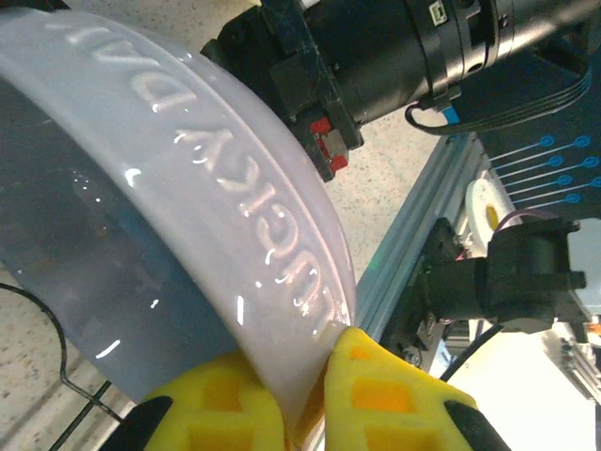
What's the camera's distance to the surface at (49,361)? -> 7.1 in
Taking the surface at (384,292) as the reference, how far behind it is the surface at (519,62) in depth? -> 5.2 in
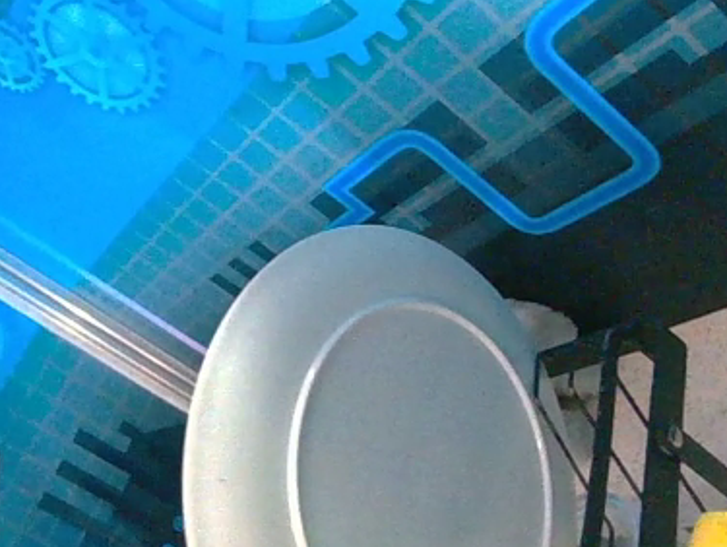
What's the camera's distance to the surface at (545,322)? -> 26.4 in
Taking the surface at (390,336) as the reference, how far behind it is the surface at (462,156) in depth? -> 12.5 in
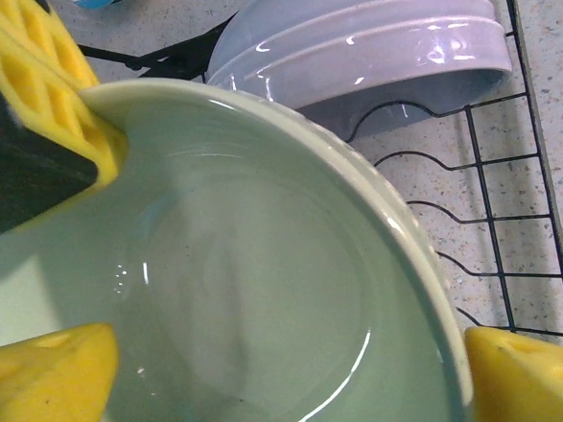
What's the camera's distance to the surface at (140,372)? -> 6.1 in
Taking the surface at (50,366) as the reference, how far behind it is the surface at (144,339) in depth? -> 3.5 in
